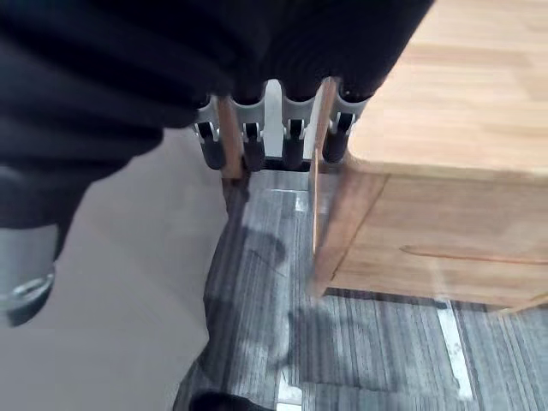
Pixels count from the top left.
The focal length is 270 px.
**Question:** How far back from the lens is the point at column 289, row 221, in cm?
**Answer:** 72.8

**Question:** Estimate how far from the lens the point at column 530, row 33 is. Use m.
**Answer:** 0.287

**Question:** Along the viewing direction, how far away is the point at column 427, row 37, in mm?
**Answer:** 286

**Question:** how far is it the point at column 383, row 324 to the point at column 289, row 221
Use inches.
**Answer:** 12.7

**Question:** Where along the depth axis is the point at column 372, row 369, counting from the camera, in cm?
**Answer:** 54.0

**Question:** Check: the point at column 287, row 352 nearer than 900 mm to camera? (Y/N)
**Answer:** Y

